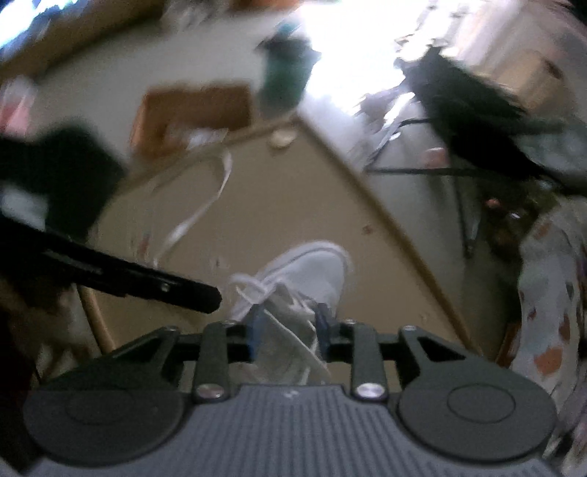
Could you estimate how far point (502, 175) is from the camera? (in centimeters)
62.5 centimeters.

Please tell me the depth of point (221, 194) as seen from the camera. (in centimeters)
32.7 centimeters.

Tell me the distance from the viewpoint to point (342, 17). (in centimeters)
185.1 centimeters.

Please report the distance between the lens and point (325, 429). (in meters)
0.045 meters.

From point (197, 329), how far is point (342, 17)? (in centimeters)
279.9 centimeters.

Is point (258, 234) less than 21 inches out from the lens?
Yes.

